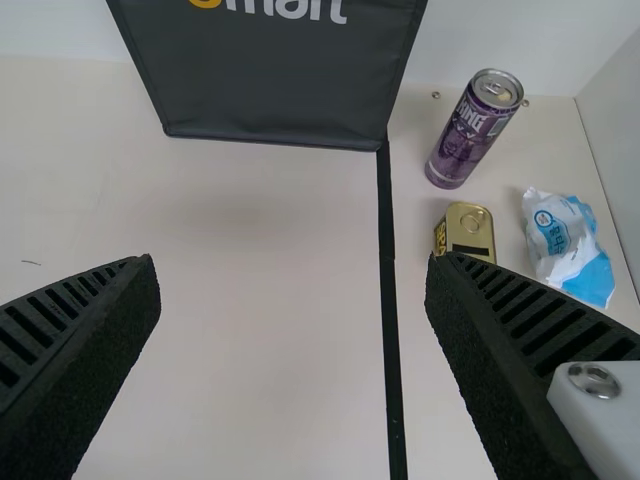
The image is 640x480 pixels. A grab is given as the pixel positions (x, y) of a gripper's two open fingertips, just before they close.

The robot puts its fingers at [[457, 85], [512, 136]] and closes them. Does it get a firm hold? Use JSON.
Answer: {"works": true}

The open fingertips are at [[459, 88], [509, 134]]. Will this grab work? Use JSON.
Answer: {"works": true}

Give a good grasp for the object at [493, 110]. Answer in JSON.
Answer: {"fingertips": [[452, 93], [517, 127]]}

